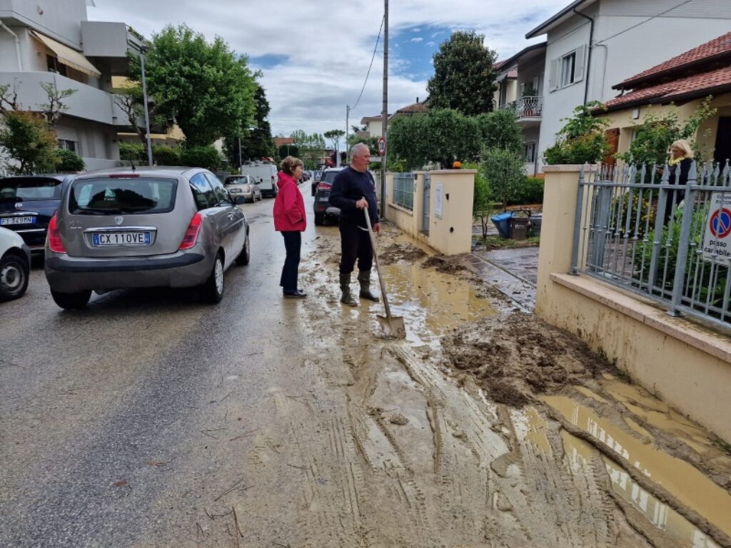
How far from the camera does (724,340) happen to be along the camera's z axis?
3180 millimetres

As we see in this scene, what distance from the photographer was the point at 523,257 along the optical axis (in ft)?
30.9

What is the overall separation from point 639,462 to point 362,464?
1.62 metres

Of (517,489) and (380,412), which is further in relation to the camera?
(380,412)

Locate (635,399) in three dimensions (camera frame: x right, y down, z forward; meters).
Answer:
(1.97, 0.92, 3.71)

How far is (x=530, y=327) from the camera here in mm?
5105

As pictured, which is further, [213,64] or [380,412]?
[213,64]

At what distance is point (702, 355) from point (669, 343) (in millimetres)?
317

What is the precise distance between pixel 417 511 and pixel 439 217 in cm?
820

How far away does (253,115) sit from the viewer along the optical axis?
3525cm

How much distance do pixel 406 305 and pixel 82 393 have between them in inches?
150

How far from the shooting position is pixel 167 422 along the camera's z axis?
346cm

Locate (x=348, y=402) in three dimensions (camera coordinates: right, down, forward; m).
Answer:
(-0.13, 0.94, 3.74)

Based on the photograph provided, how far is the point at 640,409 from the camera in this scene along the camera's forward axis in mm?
3570

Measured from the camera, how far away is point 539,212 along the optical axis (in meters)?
13.7

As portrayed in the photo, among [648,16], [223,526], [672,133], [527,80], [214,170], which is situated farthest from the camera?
[214,170]

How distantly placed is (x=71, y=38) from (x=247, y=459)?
28.5m

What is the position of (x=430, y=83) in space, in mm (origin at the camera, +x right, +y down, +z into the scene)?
(4086, -12032, 32250)

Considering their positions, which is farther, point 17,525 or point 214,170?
point 214,170

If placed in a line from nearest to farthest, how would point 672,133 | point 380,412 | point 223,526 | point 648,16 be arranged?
1. point 223,526
2. point 380,412
3. point 672,133
4. point 648,16

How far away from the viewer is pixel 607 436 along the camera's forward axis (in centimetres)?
328

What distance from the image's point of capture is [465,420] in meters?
3.49

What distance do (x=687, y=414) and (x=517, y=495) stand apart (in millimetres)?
1563
